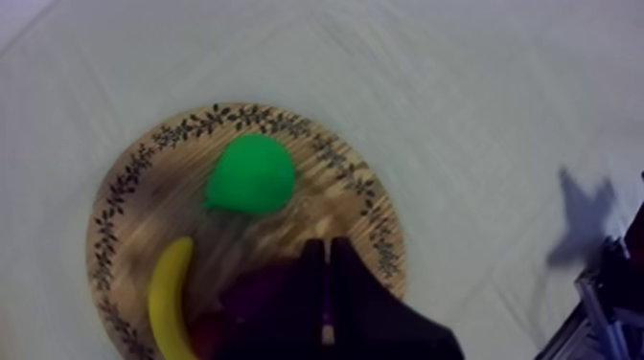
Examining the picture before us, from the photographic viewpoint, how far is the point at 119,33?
350mm

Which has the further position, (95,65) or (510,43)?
(510,43)

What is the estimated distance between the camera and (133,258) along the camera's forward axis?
33.1cm

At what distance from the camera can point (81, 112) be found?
0.34 meters

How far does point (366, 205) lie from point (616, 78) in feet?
1.66

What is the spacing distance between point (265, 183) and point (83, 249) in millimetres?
216

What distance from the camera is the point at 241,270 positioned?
1.162 ft

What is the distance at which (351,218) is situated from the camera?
37.0 cm

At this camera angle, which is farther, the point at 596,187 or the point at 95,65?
the point at 596,187

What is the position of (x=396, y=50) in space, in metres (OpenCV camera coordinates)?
(0.085, -0.152, 0.400)

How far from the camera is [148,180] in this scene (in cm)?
33.7

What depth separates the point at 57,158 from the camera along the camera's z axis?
32.9 centimetres

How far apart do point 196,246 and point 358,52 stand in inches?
10.58

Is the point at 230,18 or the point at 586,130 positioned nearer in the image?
the point at 230,18

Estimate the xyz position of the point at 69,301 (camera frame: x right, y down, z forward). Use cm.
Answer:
(-27.4, 12.9, 31.9)

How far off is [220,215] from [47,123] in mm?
233

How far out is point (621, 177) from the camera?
0.44 m

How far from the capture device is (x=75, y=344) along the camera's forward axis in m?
0.32

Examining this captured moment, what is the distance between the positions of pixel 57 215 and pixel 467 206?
1.491 ft

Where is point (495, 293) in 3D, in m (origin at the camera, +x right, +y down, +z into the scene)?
(0.206, 0.131, 0.390)

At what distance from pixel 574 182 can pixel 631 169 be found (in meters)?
0.16
